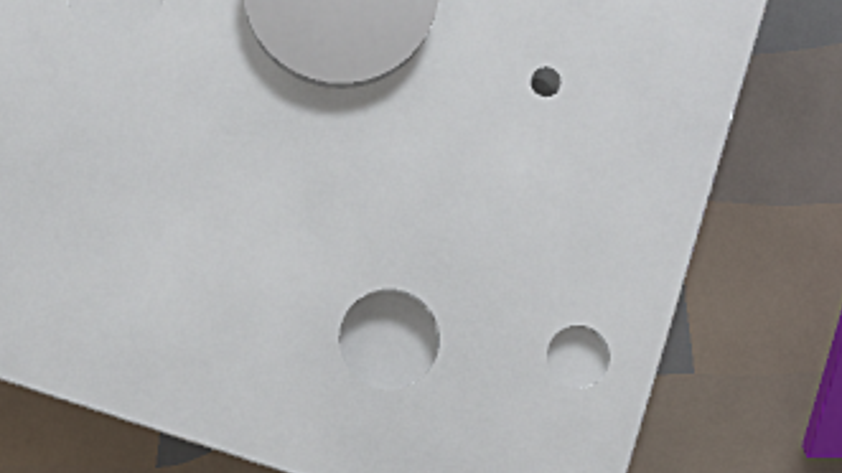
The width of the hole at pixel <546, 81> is 0.8cm.
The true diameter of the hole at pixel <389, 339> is 2.4cm.
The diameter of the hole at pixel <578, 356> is 1.5cm.
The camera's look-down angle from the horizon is 82 degrees.
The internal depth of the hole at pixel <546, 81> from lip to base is 1.3cm.
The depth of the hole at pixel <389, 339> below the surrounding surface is 0.7cm.
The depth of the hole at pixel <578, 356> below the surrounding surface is 0.4cm.
